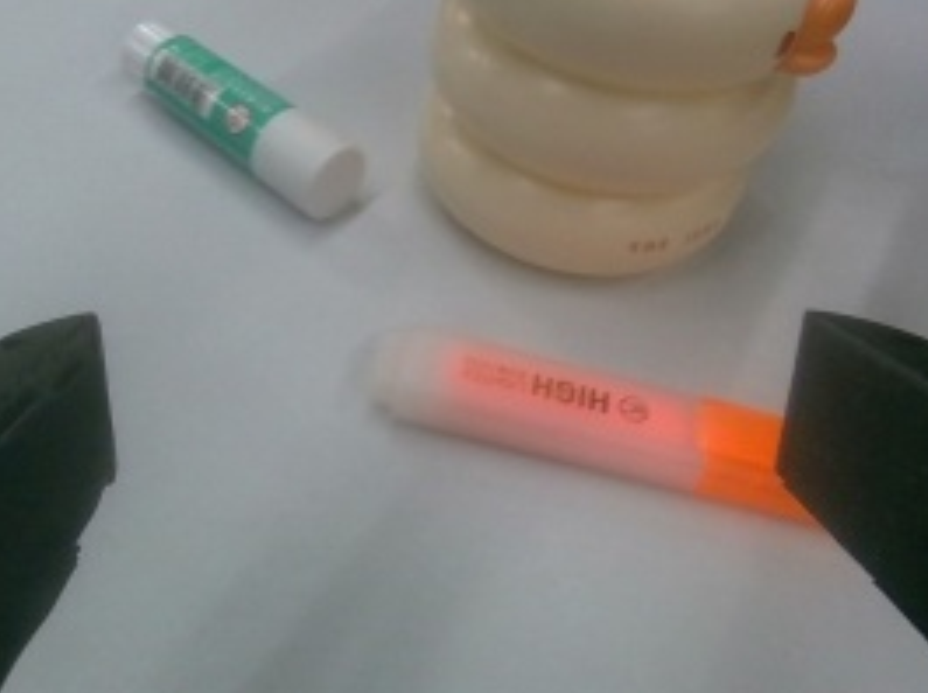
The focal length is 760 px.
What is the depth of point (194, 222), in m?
0.23
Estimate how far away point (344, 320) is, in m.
0.21
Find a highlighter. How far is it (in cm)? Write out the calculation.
Location: (516, 400)
Edges: (587, 468), (610, 376)
Span in the image = sqrt((610 - 587)^2 + (468 - 376)^2) = 95 px
Real span ≈ 2.3 cm
Depth = focal length * real span / span in the image = 760 * 2.3 / 95 = 18.4 cm
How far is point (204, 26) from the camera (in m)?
0.31
